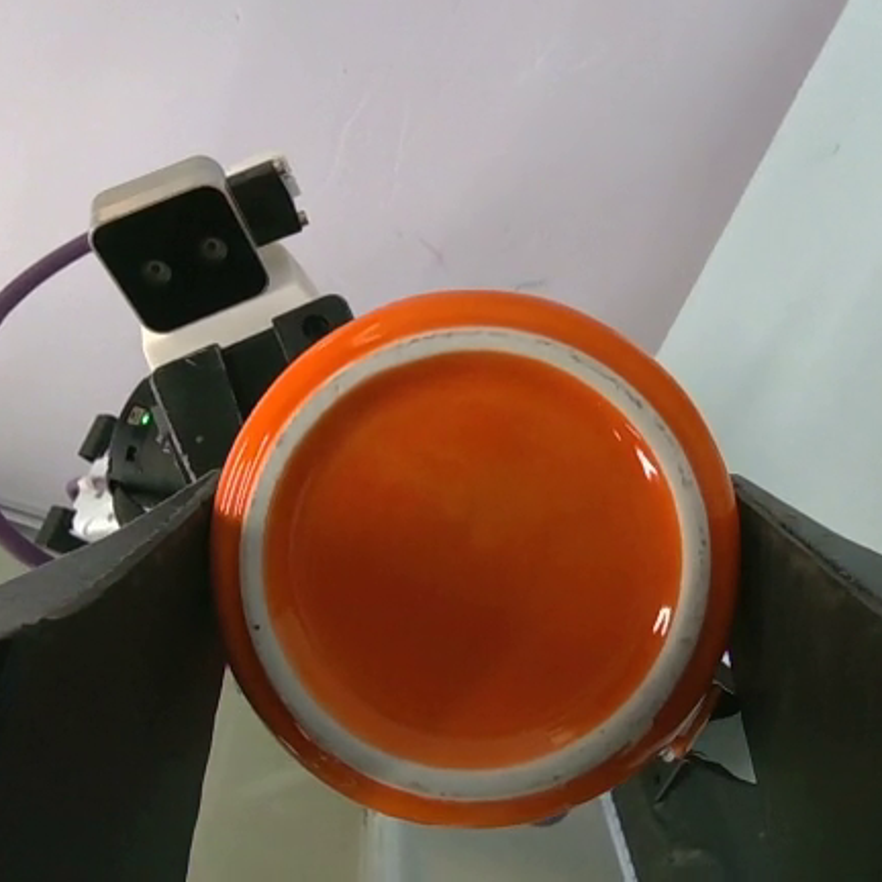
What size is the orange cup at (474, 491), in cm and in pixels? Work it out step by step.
True size ≈ 7.8 cm
Opposite edges: (474, 292), (474, 825)
Size in the image = 825 - 292 = 533 px
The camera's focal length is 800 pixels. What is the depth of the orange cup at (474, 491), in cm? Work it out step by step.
Distance = focal length × true size / size in the image = 800 × 7.8 / 533 = 11.7 cm
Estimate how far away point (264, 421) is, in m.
0.117
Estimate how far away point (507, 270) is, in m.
0.764
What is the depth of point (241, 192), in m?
0.237
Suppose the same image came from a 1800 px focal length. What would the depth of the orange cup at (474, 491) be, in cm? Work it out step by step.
Distance = focal length × true size / size in the image = 1800 × 7.8 / 533 = 26.3 cm
